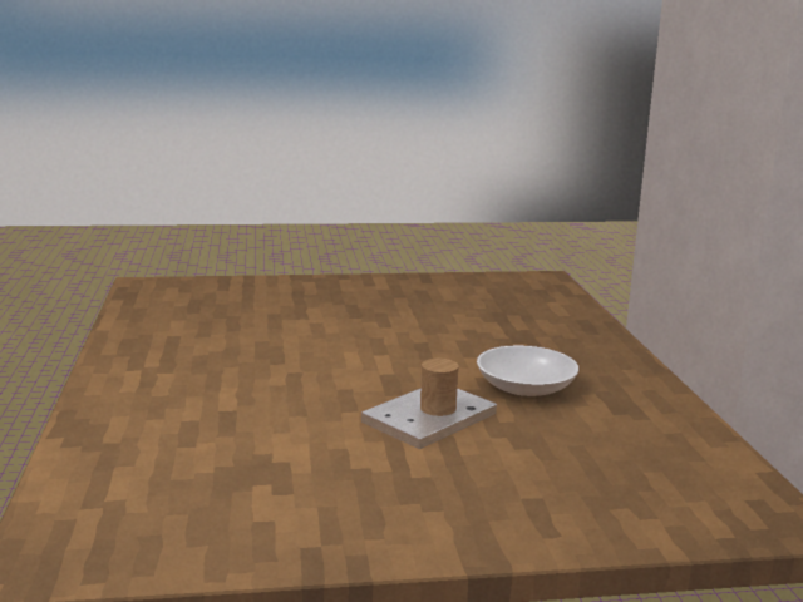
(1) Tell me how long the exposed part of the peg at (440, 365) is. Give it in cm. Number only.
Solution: 5.3
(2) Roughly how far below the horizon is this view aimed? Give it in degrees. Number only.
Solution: 18
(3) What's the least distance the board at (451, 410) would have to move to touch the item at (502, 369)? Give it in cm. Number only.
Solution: 3.1
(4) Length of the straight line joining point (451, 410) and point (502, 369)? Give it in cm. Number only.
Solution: 16.3
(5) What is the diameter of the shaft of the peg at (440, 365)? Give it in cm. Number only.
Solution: 4.1
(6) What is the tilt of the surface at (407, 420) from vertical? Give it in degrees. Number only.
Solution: 89
